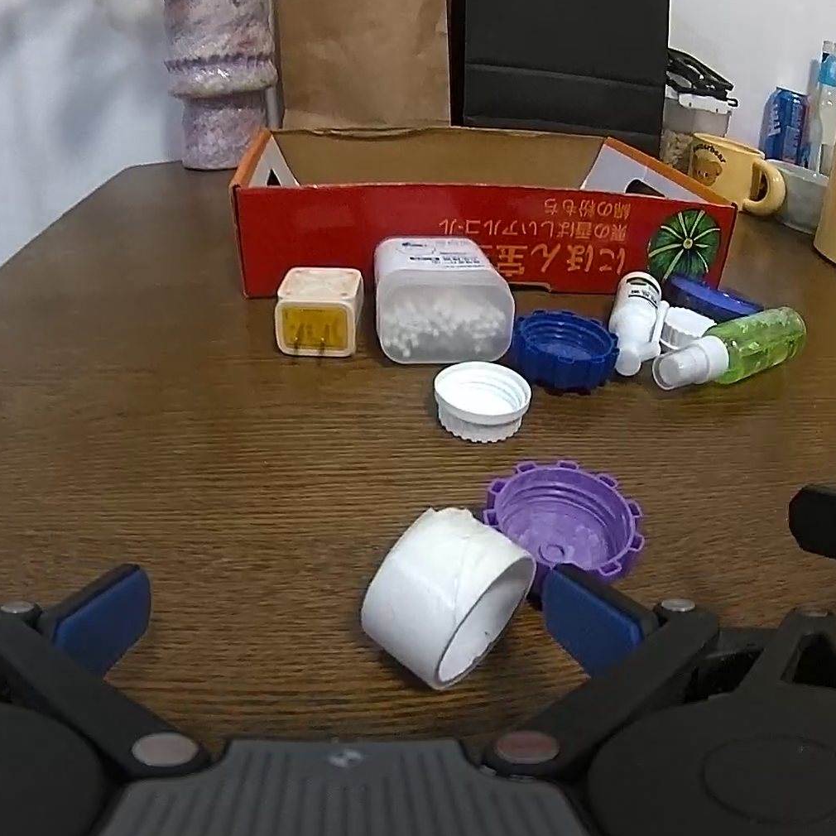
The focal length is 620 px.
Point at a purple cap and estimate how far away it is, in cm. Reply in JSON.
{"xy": [563, 530], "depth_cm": 20.4}
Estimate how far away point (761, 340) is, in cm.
28.5
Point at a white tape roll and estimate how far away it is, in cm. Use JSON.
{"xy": [446, 619], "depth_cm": 14.2}
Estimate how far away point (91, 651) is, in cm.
10.9
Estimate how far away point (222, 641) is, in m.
0.179
